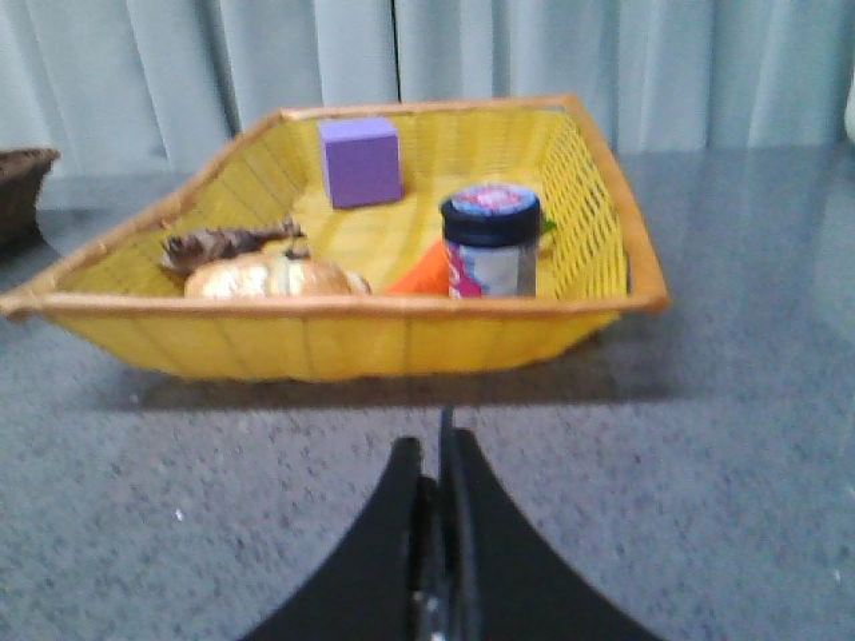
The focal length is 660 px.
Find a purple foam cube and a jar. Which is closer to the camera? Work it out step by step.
Purple foam cube: at (361, 160), depth ≈ 53.5 cm
Jar: at (490, 221), depth ≈ 29.9 cm
Compare the depths: 29.9 < 53.5
Answer: jar
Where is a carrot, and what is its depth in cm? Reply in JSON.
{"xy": [425, 277], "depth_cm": 36.2}
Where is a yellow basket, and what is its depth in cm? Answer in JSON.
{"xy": [185, 341], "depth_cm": 30.1}
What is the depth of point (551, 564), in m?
0.074
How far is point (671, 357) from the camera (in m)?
0.336
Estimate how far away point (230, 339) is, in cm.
29.7
